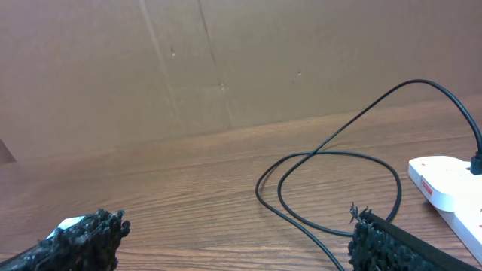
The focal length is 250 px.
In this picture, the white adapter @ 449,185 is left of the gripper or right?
right

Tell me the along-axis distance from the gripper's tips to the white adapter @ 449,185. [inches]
~6.2 inches

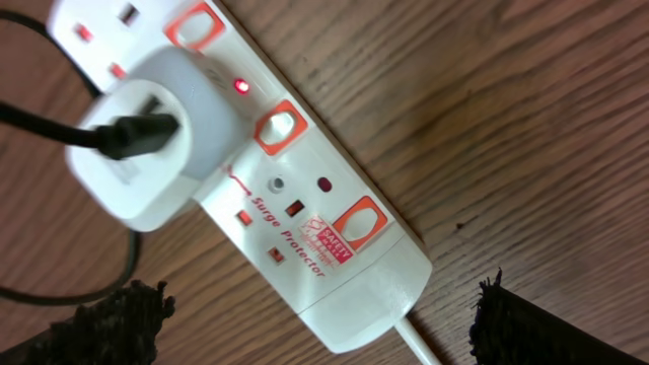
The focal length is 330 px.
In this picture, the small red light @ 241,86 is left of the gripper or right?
left

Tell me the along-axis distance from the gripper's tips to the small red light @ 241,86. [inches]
~2.8 inches

